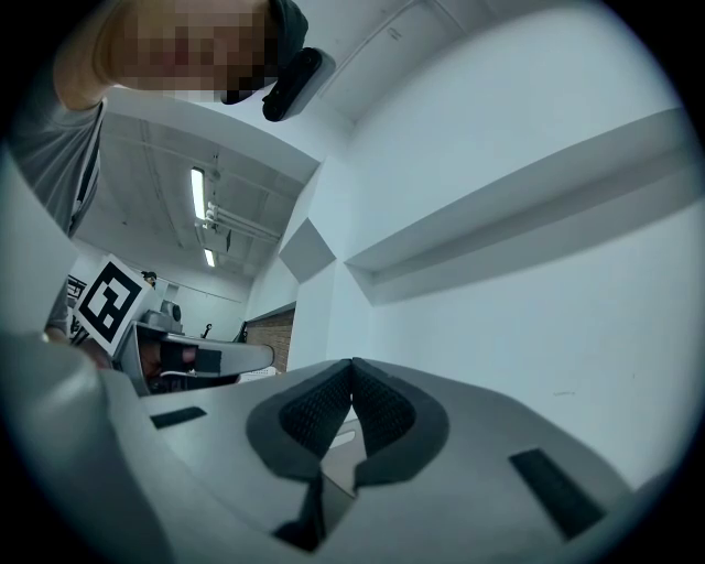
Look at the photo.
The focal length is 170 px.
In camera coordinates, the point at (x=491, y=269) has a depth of 0.35 meters.
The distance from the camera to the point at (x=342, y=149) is 1.04 meters.
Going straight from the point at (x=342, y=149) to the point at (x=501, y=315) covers 1.34 meters.
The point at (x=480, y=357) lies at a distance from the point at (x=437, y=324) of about 0.14 meters.
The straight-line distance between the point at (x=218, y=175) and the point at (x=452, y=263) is 2.74 meters.
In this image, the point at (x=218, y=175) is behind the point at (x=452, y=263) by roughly 1.21 meters.
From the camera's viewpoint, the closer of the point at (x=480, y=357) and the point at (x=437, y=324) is the point at (x=480, y=357).
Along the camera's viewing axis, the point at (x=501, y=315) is 0.30 meters out.
